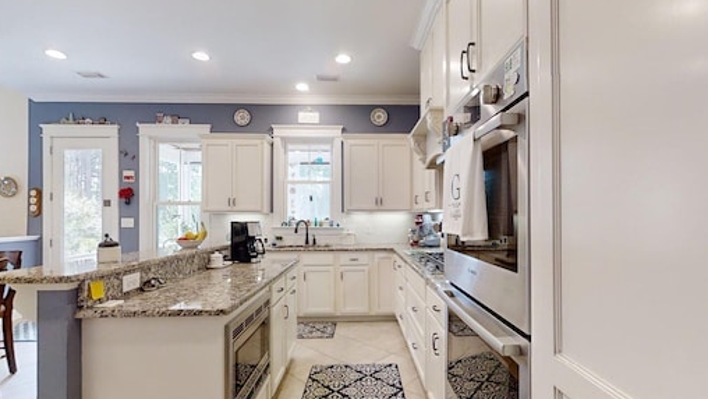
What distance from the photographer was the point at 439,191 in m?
3.15

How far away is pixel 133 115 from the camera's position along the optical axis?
4993 mm

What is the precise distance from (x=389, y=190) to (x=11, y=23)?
3.92 meters

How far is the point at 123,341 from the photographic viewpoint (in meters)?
1.59

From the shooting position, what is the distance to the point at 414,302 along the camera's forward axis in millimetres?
2729

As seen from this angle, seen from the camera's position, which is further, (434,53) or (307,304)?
(307,304)

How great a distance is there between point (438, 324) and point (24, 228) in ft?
18.8

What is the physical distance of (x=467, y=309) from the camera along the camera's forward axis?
1.26m

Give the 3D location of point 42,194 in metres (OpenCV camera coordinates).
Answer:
(-4.12, -0.05, 4.95)

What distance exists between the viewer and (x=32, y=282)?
60.6 inches

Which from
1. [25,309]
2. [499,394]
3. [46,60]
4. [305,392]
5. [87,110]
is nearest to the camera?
[499,394]

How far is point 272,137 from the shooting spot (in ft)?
15.9

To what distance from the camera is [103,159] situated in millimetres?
4960

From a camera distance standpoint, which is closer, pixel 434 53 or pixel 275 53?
pixel 434 53

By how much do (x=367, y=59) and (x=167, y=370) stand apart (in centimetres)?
323

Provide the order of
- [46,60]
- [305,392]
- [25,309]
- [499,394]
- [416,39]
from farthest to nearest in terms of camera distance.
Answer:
[46,60] > [416,39] > [305,392] > [25,309] > [499,394]

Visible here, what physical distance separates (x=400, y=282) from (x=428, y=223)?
3.82 feet

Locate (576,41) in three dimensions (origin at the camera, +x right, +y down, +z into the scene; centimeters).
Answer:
(41, -29, 64)

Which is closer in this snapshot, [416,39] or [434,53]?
[434,53]

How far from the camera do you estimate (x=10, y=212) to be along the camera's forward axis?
4950 millimetres

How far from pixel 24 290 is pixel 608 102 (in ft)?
7.13

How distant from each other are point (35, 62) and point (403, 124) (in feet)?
13.7

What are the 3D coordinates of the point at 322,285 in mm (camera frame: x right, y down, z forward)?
(-362, 1026, 4236)
